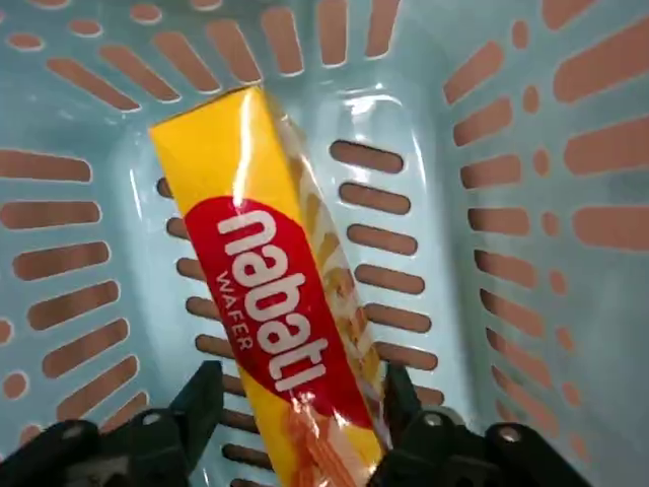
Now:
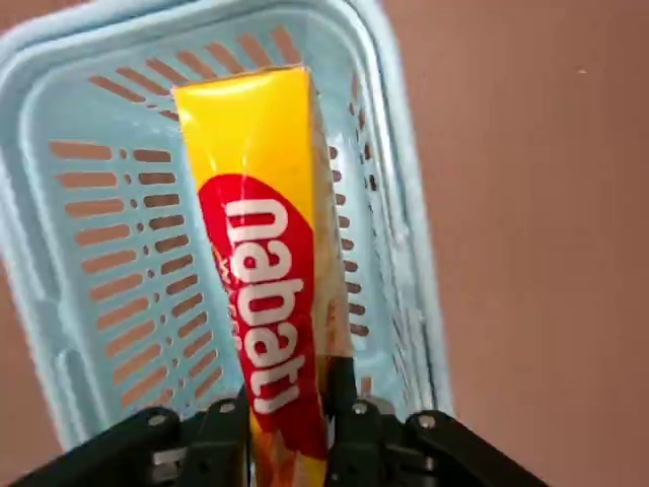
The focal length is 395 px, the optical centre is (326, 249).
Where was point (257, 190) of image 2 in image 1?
moved
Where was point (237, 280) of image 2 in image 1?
moved
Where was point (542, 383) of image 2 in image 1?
out of view
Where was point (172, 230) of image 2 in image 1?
[92, 318]
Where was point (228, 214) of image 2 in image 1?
moved
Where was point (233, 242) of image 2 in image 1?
moved
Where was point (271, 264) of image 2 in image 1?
moved
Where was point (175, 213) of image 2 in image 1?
[100, 281]
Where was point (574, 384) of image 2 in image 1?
out of view
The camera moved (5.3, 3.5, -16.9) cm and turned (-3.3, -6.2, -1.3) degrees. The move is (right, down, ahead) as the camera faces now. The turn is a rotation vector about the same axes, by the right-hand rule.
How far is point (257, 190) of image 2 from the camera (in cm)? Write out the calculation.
In image 1: it moved, so can't triangulate
Depth by eye ≈ 8.7 cm
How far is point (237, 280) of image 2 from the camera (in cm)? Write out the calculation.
In image 1: it moved, so can't triangulate
Depth by eye ≈ 9.2 cm
